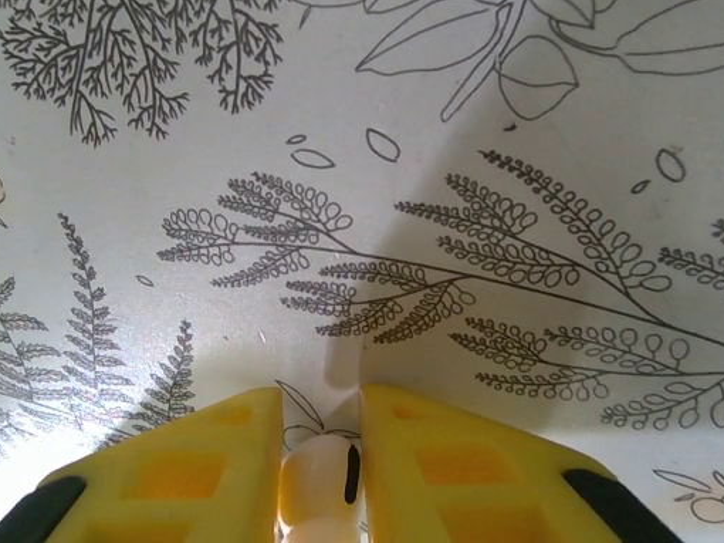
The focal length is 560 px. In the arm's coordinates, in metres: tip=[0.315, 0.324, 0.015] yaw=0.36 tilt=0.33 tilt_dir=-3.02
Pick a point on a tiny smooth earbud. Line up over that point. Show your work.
Tiny smooth earbud: pixel (313, 493)
Going straight down, the gripper lands at: (325, 404)
Offset right in the image ≈ 0.001 m
Offset up in the image ≈ -0.010 m
Image right, in the arm's axes = (cos(yaw), sin(yaw)) = (cos(0.36), sin(0.36)) = (0.936, 0.352)
Image up, in the arm's axes = (-sin(yaw), cos(yaw)) = (-0.352, 0.936)
Move = offset right × image right + offset up × image up = 0.001 × (0.936, 0.352) + (-0.010) × (-0.352, 0.936) = (0.004, -0.009) m
Target = tip + move = (0.315, 0.324) + (0.004, -0.009) = (0.319, 0.315) m
Length of the move = √(0.004² + (-0.009)²) = 0.010 m
Already lined up (within 0.02 m)? 0.010 < 0.02, so yes
